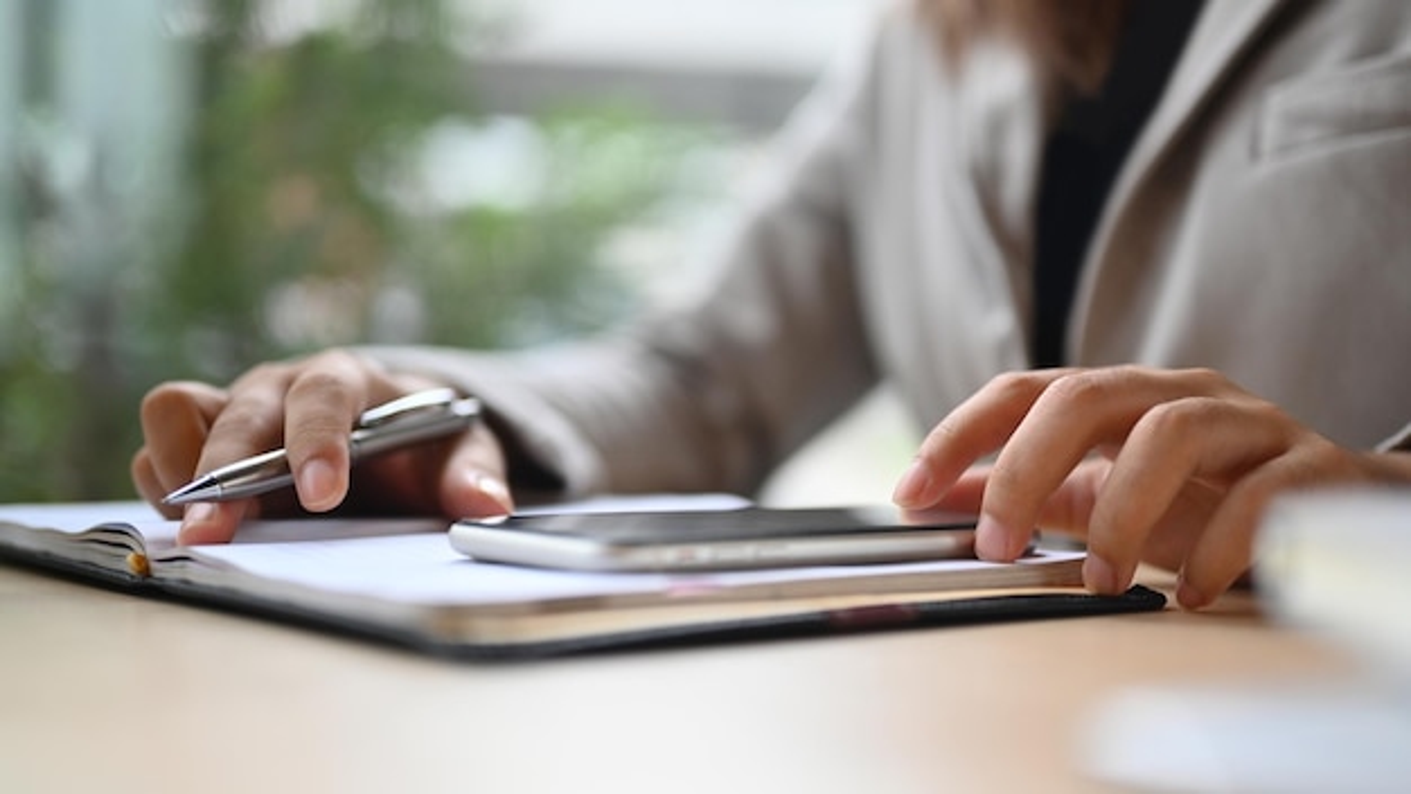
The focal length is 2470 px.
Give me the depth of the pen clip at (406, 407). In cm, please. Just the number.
74.0

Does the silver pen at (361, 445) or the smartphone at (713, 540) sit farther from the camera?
silver pen

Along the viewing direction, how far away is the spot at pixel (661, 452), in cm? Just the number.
104.1

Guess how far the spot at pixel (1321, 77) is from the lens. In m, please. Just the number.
0.849

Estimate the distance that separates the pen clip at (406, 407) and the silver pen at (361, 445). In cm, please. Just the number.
3.6

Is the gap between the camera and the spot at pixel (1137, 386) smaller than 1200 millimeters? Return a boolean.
true

